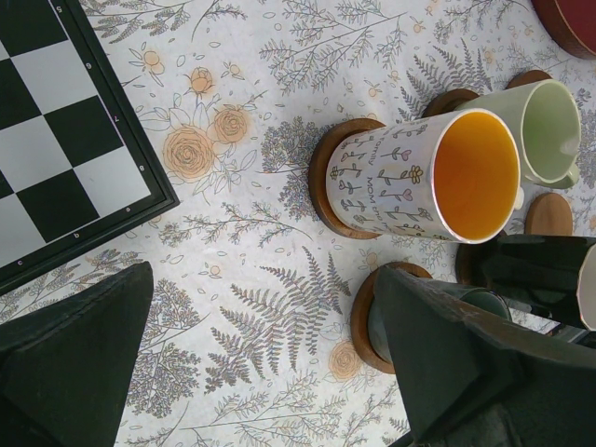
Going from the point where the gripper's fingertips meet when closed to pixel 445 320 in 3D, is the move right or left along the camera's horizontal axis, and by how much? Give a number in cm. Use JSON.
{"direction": "right", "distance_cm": 4.7}

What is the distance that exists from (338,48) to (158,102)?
0.557 feet

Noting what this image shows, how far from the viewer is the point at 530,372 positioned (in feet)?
0.221

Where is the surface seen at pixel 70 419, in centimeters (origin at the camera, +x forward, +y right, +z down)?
(8.5, -5.1, 4.4)

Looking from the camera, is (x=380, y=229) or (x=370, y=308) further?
(x=370, y=308)

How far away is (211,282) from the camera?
312 mm

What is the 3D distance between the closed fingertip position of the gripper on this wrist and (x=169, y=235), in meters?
0.168

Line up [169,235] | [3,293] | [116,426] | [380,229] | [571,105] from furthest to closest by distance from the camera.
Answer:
[571,105]
[380,229]
[169,235]
[3,293]
[116,426]

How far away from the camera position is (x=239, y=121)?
1.039 feet

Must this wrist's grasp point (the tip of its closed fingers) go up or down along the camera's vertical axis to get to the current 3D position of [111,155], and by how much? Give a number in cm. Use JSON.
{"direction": "up", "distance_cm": 6.4}

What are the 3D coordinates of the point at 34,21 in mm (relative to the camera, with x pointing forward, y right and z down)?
(227, -157, -120)

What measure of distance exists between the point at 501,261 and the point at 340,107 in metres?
0.229

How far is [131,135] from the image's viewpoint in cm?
25.8

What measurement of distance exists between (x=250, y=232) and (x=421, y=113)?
0.218m

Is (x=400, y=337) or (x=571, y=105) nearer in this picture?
(x=400, y=337)

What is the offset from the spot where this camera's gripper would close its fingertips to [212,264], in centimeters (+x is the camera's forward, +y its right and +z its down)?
(16.3, -5.5, 1.2)

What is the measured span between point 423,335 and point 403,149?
177 mm

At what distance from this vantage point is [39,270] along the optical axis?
0.772 feet

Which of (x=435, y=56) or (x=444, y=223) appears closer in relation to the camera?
(x=444, y=223)

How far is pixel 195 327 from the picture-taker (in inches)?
12.07

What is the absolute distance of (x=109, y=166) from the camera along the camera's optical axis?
252 millimetres

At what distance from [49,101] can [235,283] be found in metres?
0.181

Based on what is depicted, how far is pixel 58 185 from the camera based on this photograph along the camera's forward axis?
0.780 feet

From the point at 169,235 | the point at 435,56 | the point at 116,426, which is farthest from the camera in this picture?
the point at 435,56

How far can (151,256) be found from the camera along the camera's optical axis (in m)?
0.288

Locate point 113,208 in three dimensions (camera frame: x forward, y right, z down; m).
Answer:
(0.255, -0.121, -0.010)

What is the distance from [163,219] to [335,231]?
0.498 ft
